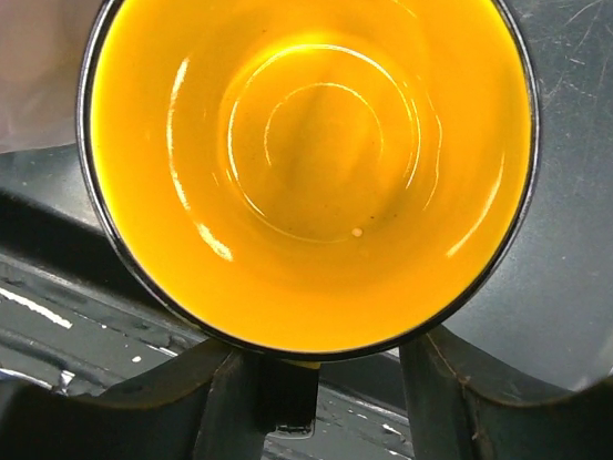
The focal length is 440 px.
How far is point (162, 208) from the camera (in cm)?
9.2
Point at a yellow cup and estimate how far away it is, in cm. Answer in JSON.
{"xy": [309, 155], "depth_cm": 12.5}
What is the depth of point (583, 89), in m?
0.161
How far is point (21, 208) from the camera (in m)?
0.166
